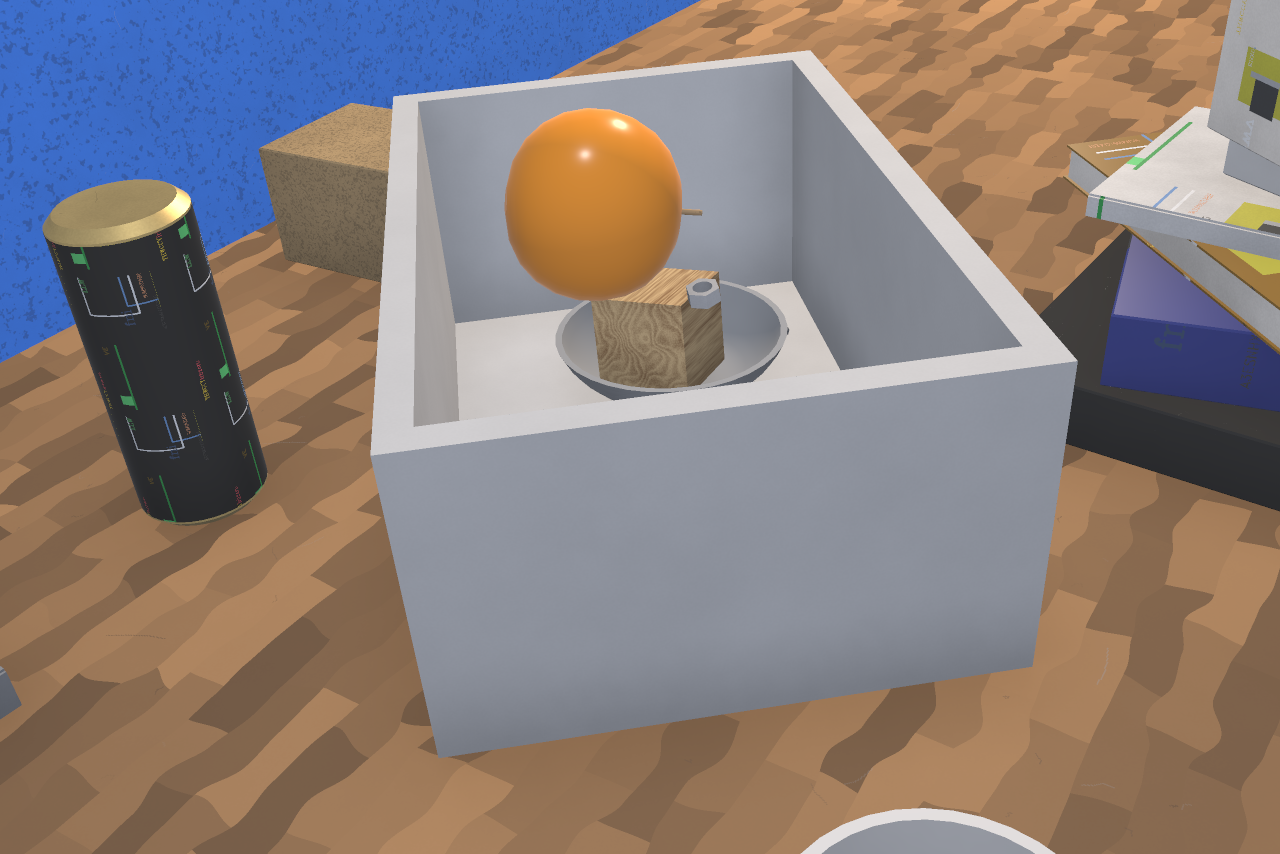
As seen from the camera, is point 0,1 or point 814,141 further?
point 0,1

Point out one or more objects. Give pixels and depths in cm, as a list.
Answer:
- block (659,334): 53.8 cm

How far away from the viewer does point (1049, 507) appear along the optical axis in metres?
0.386

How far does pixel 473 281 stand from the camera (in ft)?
2.082

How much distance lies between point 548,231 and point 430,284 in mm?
51

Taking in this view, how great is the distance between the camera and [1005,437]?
36.9 centimetres

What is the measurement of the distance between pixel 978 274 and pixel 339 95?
0.805m

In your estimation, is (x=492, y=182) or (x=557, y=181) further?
(x=492, y=182)

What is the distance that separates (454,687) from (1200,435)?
0.989 feet

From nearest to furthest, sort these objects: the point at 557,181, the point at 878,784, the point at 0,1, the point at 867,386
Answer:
the point at 867,386 → the point at 878,784 → the point at 557,181 → the point at 0,1

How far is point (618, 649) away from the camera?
393 mm

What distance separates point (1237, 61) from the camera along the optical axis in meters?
0.494

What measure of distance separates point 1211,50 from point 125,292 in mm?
799

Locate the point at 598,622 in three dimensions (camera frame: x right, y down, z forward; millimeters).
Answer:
(-13, 60, 386)

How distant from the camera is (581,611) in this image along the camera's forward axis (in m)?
0.382

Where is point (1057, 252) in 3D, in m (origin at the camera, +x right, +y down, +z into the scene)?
(0.224, -0.093, 0.674)

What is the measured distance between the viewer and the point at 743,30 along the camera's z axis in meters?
1.042

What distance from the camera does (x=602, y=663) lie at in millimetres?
395
